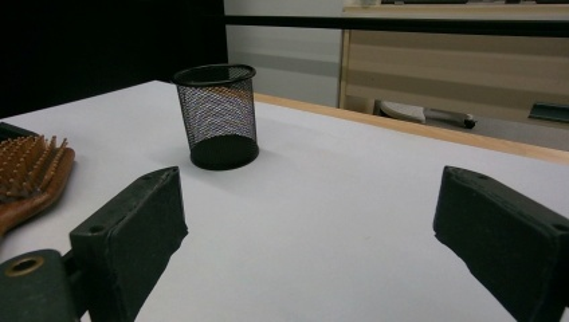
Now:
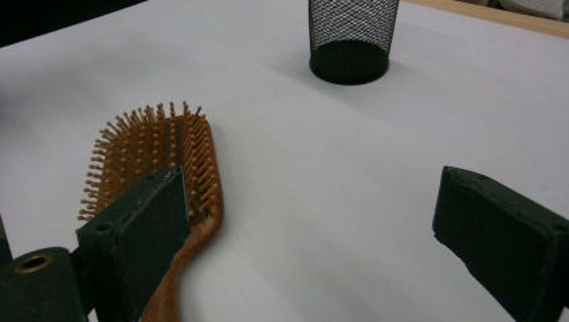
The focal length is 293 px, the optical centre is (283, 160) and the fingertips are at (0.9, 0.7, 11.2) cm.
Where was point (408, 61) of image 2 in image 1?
[274, 148]
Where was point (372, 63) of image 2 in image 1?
[243, 151]
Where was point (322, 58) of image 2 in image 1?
[200, 150]
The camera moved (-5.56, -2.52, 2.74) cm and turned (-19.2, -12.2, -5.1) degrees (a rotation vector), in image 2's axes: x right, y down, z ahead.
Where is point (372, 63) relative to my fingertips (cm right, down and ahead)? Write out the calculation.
Match in image 1: (243, 151)
Lens distortion: small
Without the rotation = (243, 151) rotated by (19.2, 12.2, 5.1) degrees = (311, 47)
Disparity in x = 311 − 372 = -61 px
Pixels from centre = 311 − 283 = 28 px
Depth = (focal length × move right − pixels from centre × move ahead) ÷ disparity = (293 × (-5.56) − 28 × 2.74) ÷ (-61) = (-1629.08 − 76.72) ÷ (-61) = -1705.8 ÷ (-61) = 28.0 cm
Right of the camera = (x − centre x) × depth ÷ focal length = (372 − 283) × 28.0 ÷ 293 = 8.5 cm
Down from the camera = (y − centre y) × depth ÷ focal length = (63 − 160) × 28.0 ÷ 293 = -9.3 cm
From the fingertips = (right, down, depth) − fingertips = (8.5, -9.3, 28.0) − (0.9, 0.7, 11.2) = (7.6, -10.0, 16.8) cm
Between the fingers? no
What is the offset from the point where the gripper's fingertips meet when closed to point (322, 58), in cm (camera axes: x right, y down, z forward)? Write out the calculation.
Match in image 1: (200, 150)
Lens distortion: small
Without the rotation = (200, 150) rotated by (19.2, 12.2, 5.1) degrees = (267, 44)
Disparity in x = 267 − 322 = -55 px
Pixels from centre = 267 − 283 = -16 px
Depth = (focal length × move right − pixels from centre × move ahead) ÷ disparity = (293 × (-5.56) − (-16) × 2.74) ÷ (-55) = (-1629.08 − (-43.84)) ÷ (-55) = -1585.24 ÷ (-55) = 28.8 cm
Right of the camera = (x − centre x) × depth ÷ focal length = (322 − 283) × 28.8 ÷ 293 = 3.8 cm
Down from the camera = (y − centre y) × depth ÷ focal length = (58 − 160) × 28.8 ÷ 293 = -10.0 cm
From the fingertips = (right, down, depth) − fingertips = (3.8, -10.0, 28.8) − (0.9, 0.7, 11.2) = (2.9, -10.7, 17.6) cm
Between the fingers? no
